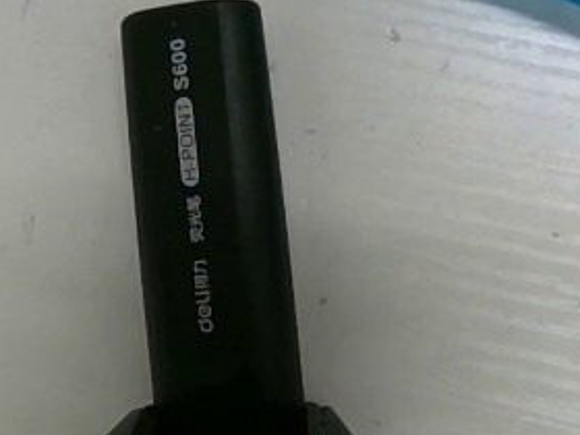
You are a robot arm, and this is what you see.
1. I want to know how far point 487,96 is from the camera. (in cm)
14.1 cm
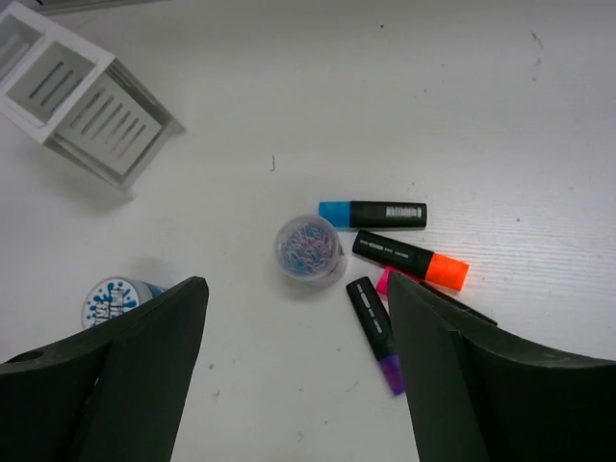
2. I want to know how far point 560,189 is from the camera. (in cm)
35.0 cm
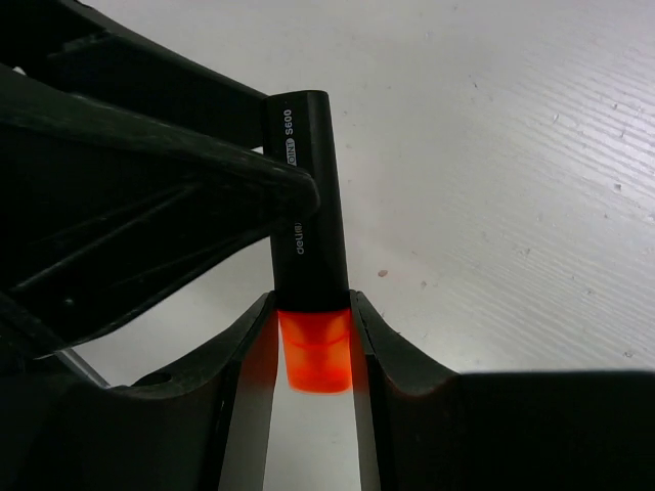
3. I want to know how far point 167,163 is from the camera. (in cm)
9.7 cm
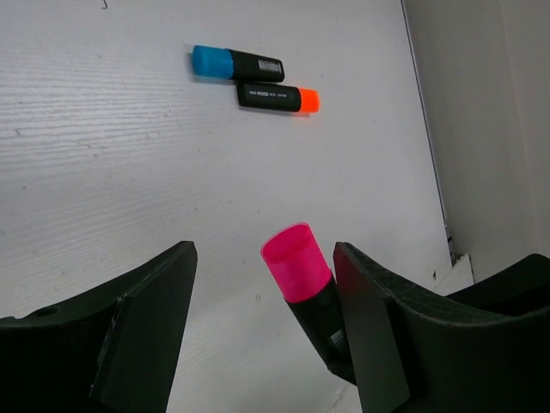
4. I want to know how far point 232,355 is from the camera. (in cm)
29.5 cm
